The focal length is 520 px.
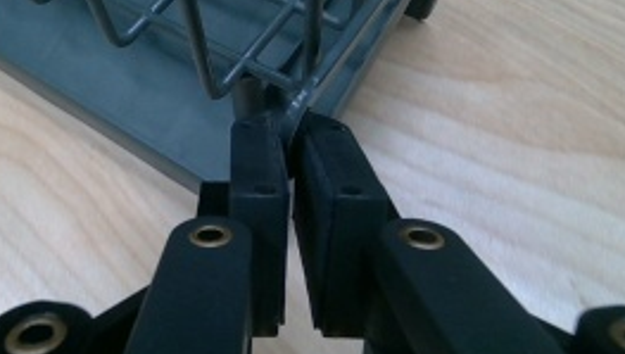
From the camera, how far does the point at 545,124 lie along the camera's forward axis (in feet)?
0.526

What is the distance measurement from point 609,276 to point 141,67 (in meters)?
0.136

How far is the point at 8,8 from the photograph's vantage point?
155 mm

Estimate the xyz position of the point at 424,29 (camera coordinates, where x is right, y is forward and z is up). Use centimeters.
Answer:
(3.7, 17.4, 4.9)

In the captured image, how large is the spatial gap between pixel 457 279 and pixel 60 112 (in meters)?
0.135

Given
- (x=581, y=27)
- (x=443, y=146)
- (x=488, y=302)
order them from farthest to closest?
(x=581, y=27) → (x=443, y=146) → (x=488, y=302)

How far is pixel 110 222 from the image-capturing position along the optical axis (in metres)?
0.140

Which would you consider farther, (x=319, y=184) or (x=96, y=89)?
(x=96, y=89)

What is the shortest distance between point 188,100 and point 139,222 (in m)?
0.037

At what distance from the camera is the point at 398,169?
151 millimetres

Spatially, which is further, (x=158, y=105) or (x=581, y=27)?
(x=581, y=27)

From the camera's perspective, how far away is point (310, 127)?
99 millimetres

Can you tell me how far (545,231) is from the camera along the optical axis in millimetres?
146

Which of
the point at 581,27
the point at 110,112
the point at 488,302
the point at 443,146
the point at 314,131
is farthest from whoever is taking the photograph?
the point at 581,27

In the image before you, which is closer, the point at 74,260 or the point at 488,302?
the point at 488,302

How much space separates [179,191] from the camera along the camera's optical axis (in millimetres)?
145

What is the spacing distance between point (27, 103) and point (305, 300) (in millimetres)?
108

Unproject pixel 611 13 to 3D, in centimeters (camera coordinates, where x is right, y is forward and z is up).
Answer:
(9.8, 18.1, 5.5)

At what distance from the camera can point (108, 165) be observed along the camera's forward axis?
0.148m

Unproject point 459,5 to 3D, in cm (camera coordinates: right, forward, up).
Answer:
(5.0, 17.9, 5.8)

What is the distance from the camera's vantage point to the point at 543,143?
0.516 ft

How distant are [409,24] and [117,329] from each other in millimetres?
143

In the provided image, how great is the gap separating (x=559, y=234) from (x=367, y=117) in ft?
0.194
